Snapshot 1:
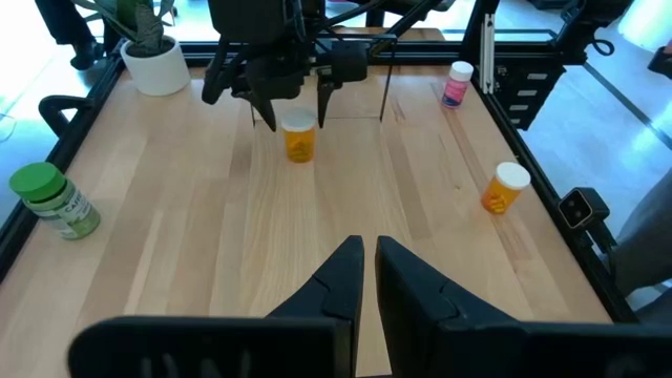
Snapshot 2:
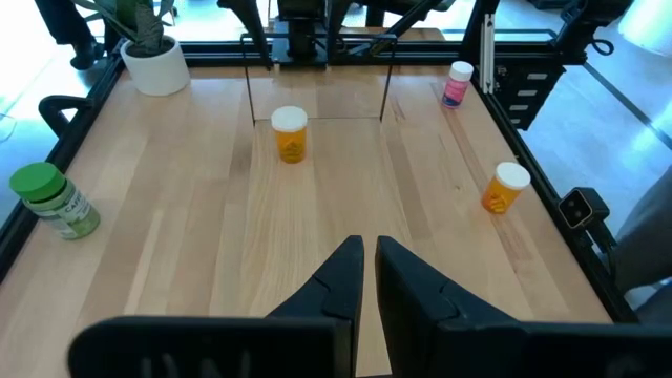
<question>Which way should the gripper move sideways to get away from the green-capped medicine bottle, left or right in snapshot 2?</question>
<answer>right</answer>
